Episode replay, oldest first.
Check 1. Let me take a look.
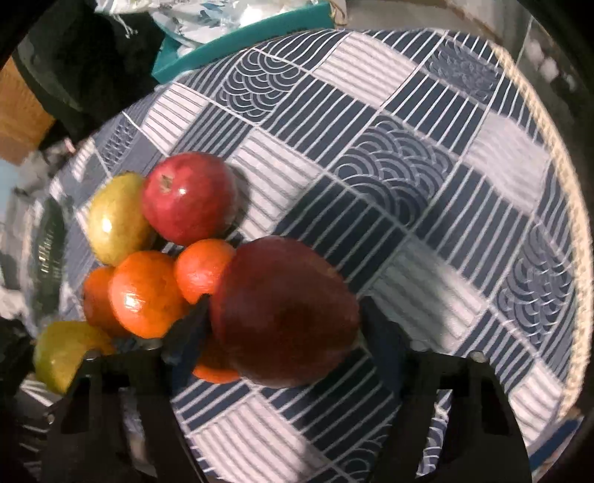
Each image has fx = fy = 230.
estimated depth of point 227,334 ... 89 millimeters.
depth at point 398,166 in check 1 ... 142 millimeters.
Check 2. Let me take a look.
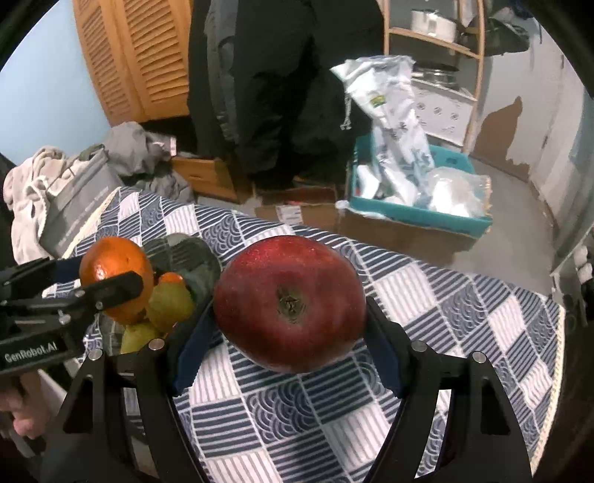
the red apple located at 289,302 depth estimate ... 87 millimeters.
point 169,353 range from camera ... 70 millimeters.
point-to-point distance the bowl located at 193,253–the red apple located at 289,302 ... 333 millimeters.
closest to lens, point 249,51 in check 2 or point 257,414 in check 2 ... Point 257,414 in check 2.
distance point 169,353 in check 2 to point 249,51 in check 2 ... 527 millimeters.
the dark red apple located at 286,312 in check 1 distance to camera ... 81 millimeters.
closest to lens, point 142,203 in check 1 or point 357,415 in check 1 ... Point 357,415 in check 1.
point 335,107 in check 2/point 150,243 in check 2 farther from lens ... Point 335,107 in check 2.
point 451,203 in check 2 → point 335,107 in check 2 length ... 353 millimeters.
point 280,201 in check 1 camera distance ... 164 millimeters.
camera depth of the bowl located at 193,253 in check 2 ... 376 millimeters.
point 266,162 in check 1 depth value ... 173 millimeters.
